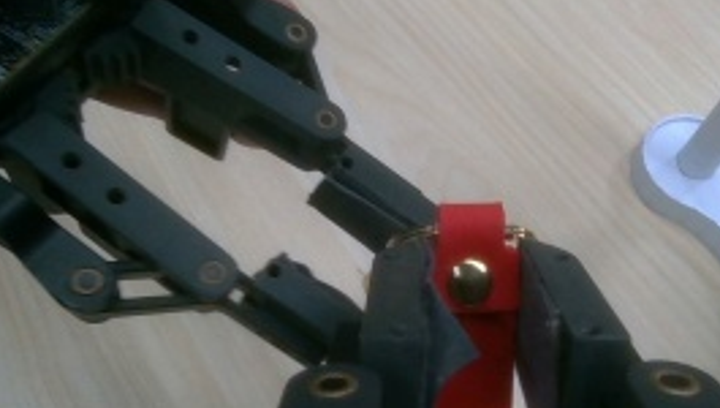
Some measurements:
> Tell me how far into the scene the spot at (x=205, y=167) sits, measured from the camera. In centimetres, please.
30.8 centimetres
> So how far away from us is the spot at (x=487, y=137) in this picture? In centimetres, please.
31.4 centimetres
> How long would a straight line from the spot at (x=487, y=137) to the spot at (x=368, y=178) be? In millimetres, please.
196 millimetres
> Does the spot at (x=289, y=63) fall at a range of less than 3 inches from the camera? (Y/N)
N
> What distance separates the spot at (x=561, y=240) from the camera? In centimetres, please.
28.3 centimetres
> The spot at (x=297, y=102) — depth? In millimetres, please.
142 millimetres
